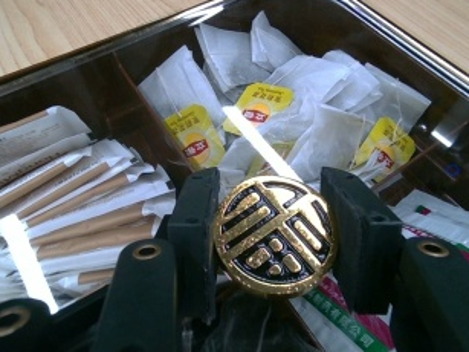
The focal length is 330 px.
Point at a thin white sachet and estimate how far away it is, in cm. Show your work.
Location: (275, 49)
Opposite edges: (250, 29), (283, 61)
Apparent size = sqrt((283 - 250)**2 + (61 - 29)**2) = 46 px
Real size ~ 2.7 cm
Depth = focal length * real size / apparent size = 330 * 2.7 / 46 = 19.4 cm
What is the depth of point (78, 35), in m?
0.249
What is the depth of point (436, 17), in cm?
28.4
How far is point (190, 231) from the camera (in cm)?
6.7
